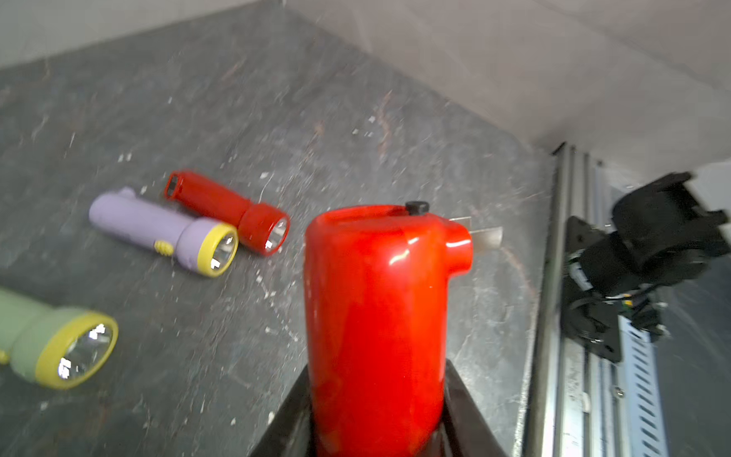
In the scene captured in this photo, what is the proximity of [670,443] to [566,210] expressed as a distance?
28.4cm

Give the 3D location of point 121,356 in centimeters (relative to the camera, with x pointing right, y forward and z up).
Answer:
(-19.1, 23.1, -9.4)

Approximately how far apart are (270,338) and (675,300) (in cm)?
54.5

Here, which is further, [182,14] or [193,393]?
[182,14]

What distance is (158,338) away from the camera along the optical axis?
0.242 meters

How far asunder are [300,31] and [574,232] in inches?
24.38

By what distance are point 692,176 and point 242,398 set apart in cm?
44.2

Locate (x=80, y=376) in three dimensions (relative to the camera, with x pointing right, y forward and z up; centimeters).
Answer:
(-20.9, 21.9, -10.2)

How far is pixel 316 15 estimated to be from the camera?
658mm

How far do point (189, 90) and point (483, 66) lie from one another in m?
0.528

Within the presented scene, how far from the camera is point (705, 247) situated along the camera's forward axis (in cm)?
24.0

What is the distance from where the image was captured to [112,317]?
0.244 m

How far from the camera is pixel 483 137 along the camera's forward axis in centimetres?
51.2

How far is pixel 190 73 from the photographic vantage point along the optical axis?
432mm

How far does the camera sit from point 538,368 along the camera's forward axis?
0.296 metres

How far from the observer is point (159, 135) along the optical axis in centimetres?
35.6

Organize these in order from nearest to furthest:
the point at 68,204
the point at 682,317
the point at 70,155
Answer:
the point at 68,204, the point at 70,155, the point at 682,317

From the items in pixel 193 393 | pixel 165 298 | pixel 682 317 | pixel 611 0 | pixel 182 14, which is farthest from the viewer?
pixel 182 14

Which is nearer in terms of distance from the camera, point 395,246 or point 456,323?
point 395,246

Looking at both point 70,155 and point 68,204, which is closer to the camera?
point 68,204

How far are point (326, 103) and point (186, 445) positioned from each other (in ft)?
1.408

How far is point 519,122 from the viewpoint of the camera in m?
0.583

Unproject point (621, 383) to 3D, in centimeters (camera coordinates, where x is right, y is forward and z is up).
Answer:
(28.4, 29.9, -16.0)
